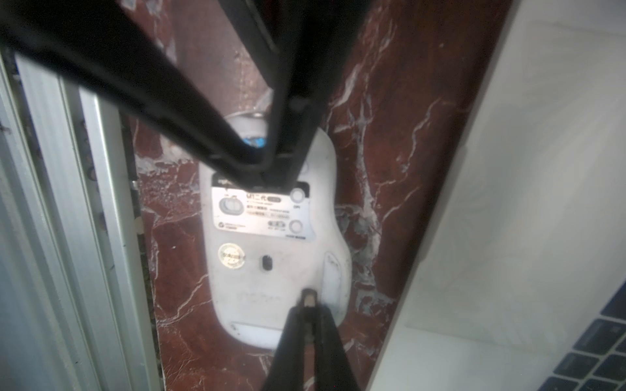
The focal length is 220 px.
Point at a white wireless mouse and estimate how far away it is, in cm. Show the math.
Location: (275, 243)
Endpoints: (205, 252), (340, 232)
Span in pixels = sqrt((340 - 205)^2 + (252 - 232)^2) = 136 px
Actual span ≈ 5.8 cm
Depth = focal length * actual span / span in pixels = 220 * 5.8 / 136 = 9.4 cm
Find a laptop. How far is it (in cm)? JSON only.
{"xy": [509, 318], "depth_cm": 11.6}
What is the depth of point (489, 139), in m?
0.090
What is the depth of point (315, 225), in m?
0.084
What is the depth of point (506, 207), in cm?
9.8
